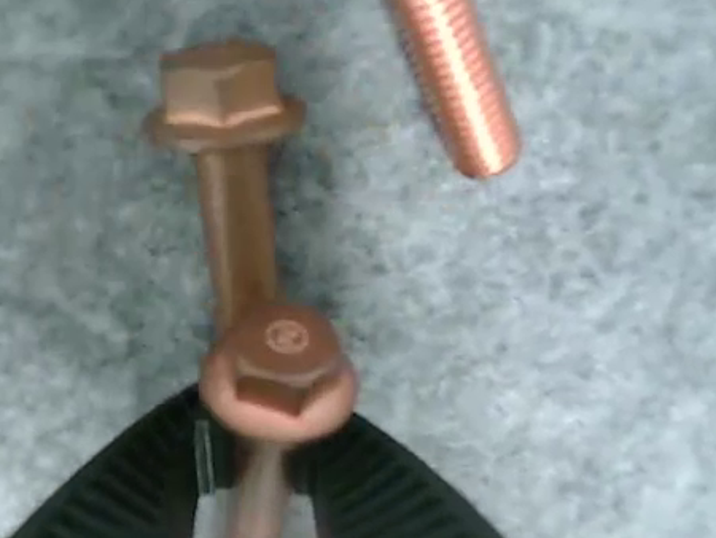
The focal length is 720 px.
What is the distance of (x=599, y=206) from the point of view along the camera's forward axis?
0.112m

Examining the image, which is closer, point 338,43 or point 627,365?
point 338,43

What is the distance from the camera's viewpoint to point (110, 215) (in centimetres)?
10.5

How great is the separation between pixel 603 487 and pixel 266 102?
3.80 inches

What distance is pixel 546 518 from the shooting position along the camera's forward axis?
13.9 cm

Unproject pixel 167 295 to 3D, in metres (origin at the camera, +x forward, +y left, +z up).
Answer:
(0.111, 0.030, -0.004)

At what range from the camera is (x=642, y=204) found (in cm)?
11.3

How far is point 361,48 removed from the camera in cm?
9.9

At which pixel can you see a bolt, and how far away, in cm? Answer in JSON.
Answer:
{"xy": [276, 374], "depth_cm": 8.8}

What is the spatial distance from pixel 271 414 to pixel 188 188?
0.122 feet

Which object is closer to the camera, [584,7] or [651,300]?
[584,7]

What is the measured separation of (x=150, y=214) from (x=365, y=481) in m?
0.050

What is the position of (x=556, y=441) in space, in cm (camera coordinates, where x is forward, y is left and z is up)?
(13.1, -3.5, -3.1)

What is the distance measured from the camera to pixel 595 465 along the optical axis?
0.134m

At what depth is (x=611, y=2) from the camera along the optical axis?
0.328 ft

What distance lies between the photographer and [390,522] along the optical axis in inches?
3.64

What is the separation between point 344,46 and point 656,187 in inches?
2.02
